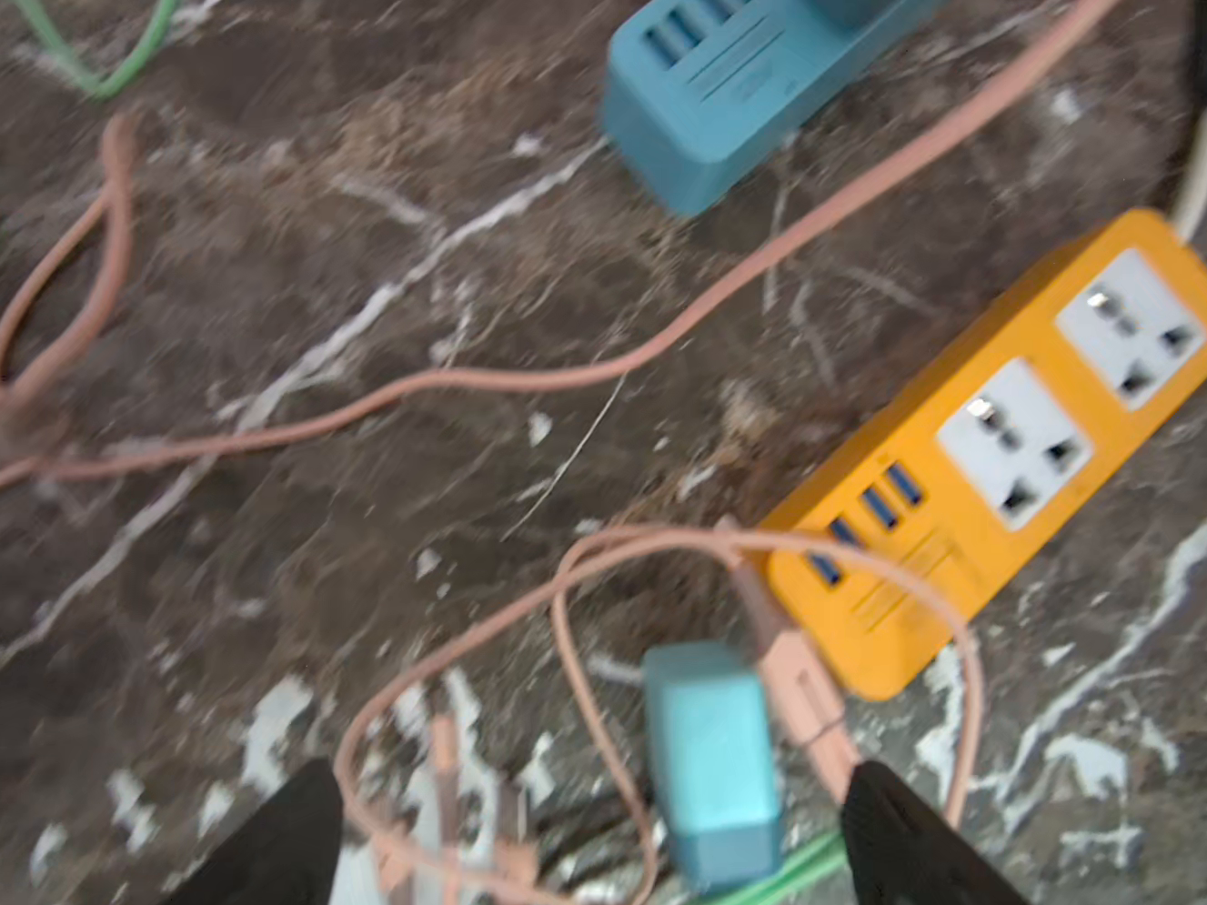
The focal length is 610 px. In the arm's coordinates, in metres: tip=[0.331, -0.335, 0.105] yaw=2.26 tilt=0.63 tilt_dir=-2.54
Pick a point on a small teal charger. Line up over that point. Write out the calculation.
Small teal charger: pixel (713, 763)
Going straight down, the gripper lands at: (572, 671)
Offset right in the picture ≈ 0.033 m
Offset up in the picture ≈ -0.013 m
Picture right, in the arm's axes = (cos(yaw), sin(yaw)) = (cos(2.26), sin(2.26)) = (-0.636, 0.772)
Picture up, in the arm's axes = (-sin(yaw), cos(yaw)) = (-0.772, -0.636)
Move = offset right × picture right + offset up × picture up = 0.033 × (-0.636, 0.772) + (-0.013) × (-0.772, -0.636) = (-0.011, 0.034) m
New position = tip + move = (0.331, -0.335) + (-0.011, 0.034) = (0.320, -0.301) m
Distance to move = √((-0.011)² + 0.034²) = 0.036 m
Lined up before the move (within 0.02 m)? 0.036 ≥ 0.02, so no
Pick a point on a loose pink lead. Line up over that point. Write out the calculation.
Loose pink lead: pixel (558, 622)
Going straight down, the gripper lands at: (572, 671)
Offset right in the picture ≈ -0.004 m
Offset up in the picture ≈ 0.014 m
Picture right, in the arm's axes = (cos(yaw), sin(yaw)) = (cos(2.26), sin(2.26)) = (-0.636, 0.772)
Picture up, in the arm's axes = (-sin(yaw), cos(yaw)) = (-0.772, -0.636)
Move = offset right × picture right + offset up × picture up = -0.004 × (-0.636, 0.772) + 0.014 × (-0.772, -0.636) = (-0.008, -0.012) m
New position = tip + move = (0.331, -0.335) + (-0.008, -0.012) = (0.323, -0.347) m
Distance to move = √((-0.008)² + (-0.012)²) = 0.014 m
Lined up before the move (within 0.02 m)? 0.014 < 0.02, so yes
